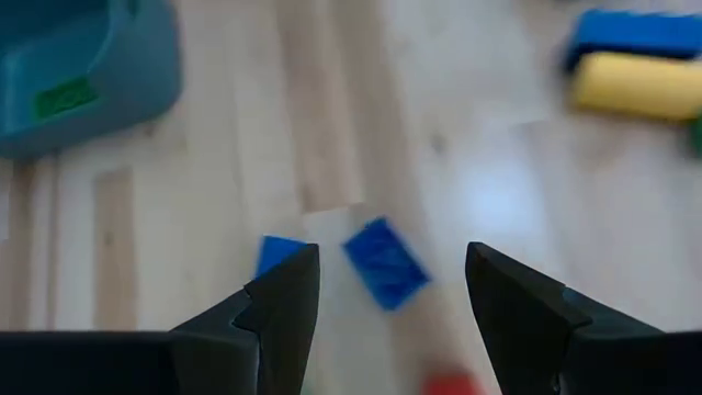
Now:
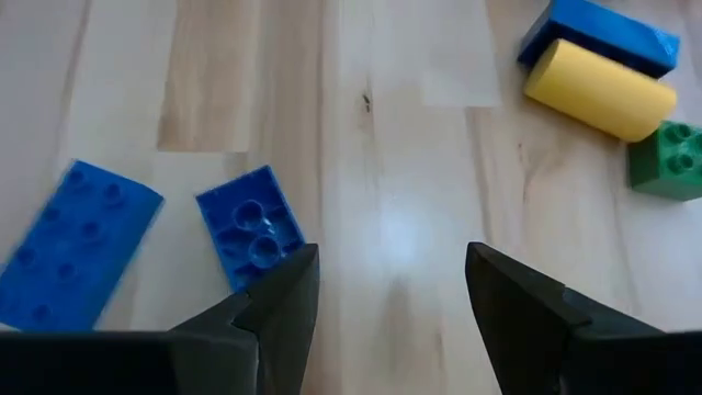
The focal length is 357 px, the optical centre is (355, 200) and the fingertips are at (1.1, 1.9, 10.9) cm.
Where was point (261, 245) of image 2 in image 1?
[394, 277]
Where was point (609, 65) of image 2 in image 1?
[644, 63]
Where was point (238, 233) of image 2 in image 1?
[377, 269]
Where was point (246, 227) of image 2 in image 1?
[381, 264]
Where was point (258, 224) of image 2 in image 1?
[388, 261]
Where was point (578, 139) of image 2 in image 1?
[629, 128]
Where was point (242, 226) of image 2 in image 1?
[379, 264]
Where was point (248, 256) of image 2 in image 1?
[388, 287]
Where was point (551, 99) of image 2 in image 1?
[595, 102]
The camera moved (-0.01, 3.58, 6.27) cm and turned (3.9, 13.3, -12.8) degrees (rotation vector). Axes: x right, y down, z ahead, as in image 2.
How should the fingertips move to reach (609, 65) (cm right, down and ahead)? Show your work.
Same point in image 1: (644, 63)
Lens distortion: small
With the camera's turn undone = (644, 63) rotated by (-3.9, -13.3, 12.8) degrees = (540, 155)
Shift in y = 155 - 65 = 90 px
Pixels from centre = 155 - 200 = -45 px
Depth = (focal length × move down - pixels from centre × move ahead) / shift = (357 × 3.58 - (-45) × 6.27) / 90 = (1278.06 - (-282.15)) / 90 = 1560.21 / 90 = 17.3 cm
Right of the camera ≈ 12.5 cm
Down from the camera ≈ -6.6 cm
Offset = (right, down, depth) - fingertips = (12.5, -6.6, 17.3) - (1.1, 1.9, 10.9) = (11.4, -8.5, 6.4) cm
Between the fingers? no
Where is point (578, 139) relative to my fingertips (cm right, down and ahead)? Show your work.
Same point in image 1: (629, 128)
Lens distortion: small
With the camera's turn undone = (629, 128) rotated by (-3.9, -13.3, 12.8) degrees = (520, 206)
Shift in y = 206 - 139 = 67 px
Pixels from centre = 206 - 200 = 6 px
Depth = (focal length × move down - pixels from centre × move ahead) / shift = (357 × 3.58 - 6 × 6.27) / 67 = (1278.06 - 37.62) / 67 = 1240.44 / 67 = 18.5 cm
Right of the camera = (x - centre x) × depth / focal length = (578 - 355) × 18.5 / 357 = 11.6 cm
Down from the camera = (y - centre y) × depth / focal length = (139 - 200) × 18.5 / 357 = -3.2 cm
Offset = (right, down, depth) - fingertips = (11.6, -3.2, 18.5) - (1.1, 1.9, 10.9) = (10.5, -5.1, 7.6) cm
Between the fingers? no
